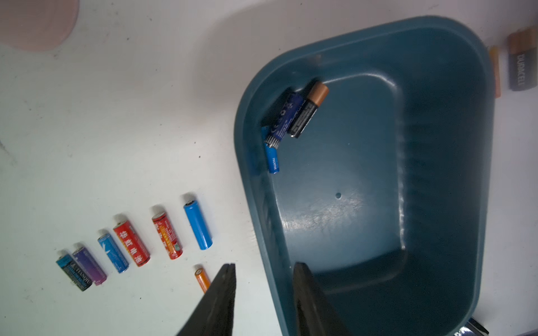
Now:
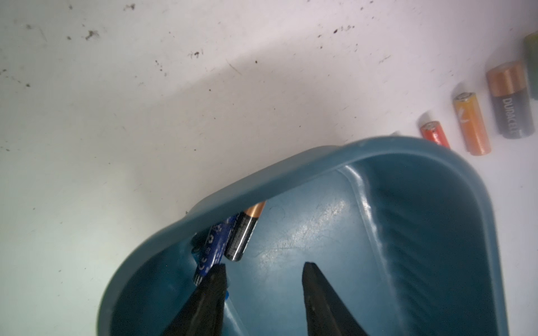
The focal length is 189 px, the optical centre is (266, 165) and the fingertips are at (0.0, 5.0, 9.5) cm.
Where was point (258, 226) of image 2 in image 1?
[316, 114]
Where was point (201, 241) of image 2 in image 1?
[272, 117]
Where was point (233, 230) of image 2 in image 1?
[298, 112]
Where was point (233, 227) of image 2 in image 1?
[299, 109]
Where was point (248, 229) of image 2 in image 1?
[310, 113]
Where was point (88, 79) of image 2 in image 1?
out of view
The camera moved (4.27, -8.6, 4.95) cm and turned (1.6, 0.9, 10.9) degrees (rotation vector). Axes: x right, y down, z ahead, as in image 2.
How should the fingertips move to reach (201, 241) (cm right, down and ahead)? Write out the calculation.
Same point in image 1: (272, 117)
Lens distortion: small
Without the rotation = (272, 117) rotated by (-1.6, -0.9, -10.9) degrees = (260, 123)
Parallax in y = 123 − 241 = -118 px
Pixels from centre = 123 − 165 = -42 px
Depth = (focal length × move down − pixels from centre × move ahead) / parallax = (189 × (-8.6) − (-42) × 4.95) / (-118) = (-1625.4 − (-207.9)) / (-118) = -1417.5 / (-118) = 12.0 cm
Right of the camera ≈ -4.2 cm
Down from the camera ≈ 4.5 cm
Offset = (right, down, depth) − fingertips = (-4.2, 4.5, 12.0) − (0.0, 5.0, 9.5) = (-4.2, -0.5, 2.5) cm
Would closing now pinch that exact spot? no
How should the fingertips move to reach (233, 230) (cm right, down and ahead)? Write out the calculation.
Same point in image 1: (298, 112)
Lens distortion: small
Without the rotation = (298, 112) rotated by (-1.6, -0.9, -10.9) degrees = (285, 113)
Parallax in y = 113 − 230 = -117 px
Pixels from centre = 113 − 165 = -52 px
Depth = (focal length × move down − pixels from centre × move ahead) / parallax = (189 × (-8.6) − (-52) × 4.95) / (-117) = (-1625.4 − (-257.4)) / (-117) = -1368 / (-117) = 11.7 cm
Right of the camera ≈ -2.1 cm
Down from the camera ≈ 3.8 cm
Offset = (right, down, depth) − fingertips = (-2.1, 3.8, 11.7) − (0.0, 5.0, 9.5) = (-2.1, -1.2, 2.2) cm
Would closing now pinch that exact spot? no
